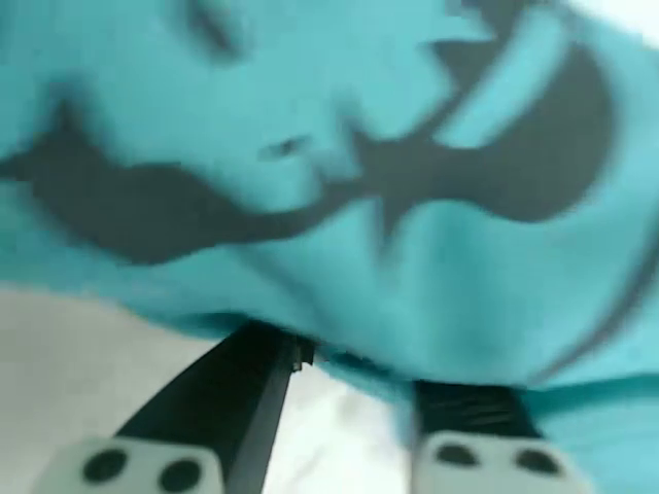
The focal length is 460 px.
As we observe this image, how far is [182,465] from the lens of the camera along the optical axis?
72mm

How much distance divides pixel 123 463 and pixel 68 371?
0.064 meters

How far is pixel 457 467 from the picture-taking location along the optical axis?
0.072 m

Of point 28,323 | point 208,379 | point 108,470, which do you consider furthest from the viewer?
point 28,323

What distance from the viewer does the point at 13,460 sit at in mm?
127

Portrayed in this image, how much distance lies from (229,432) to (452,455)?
1.54 inches

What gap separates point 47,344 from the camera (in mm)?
121

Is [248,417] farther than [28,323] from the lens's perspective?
No

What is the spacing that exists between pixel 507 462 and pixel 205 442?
5.1 cm

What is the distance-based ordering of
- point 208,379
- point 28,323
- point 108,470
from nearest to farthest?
point 108,470 < point 208,379 < point 28,323

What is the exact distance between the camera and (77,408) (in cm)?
12.6

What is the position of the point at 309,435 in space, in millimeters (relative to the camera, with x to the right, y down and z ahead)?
(-8, 52, 128)

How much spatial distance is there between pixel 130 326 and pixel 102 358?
12 mm

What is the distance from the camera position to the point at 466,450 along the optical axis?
0.249ft

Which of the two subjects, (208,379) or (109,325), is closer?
(208,379)

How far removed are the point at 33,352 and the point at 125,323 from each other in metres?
0.025

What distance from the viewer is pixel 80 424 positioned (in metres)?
0.127

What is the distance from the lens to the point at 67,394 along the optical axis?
0.124 m

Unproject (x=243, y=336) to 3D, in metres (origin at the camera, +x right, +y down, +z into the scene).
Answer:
(-0.023, 0.022, 0.113)

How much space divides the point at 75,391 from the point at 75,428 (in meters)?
0.011

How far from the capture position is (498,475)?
7.1 centimetres

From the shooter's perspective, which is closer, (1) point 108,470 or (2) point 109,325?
(1) point 108,470

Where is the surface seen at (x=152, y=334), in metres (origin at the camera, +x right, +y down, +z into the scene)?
(-0.049, 0.023, 0.123)
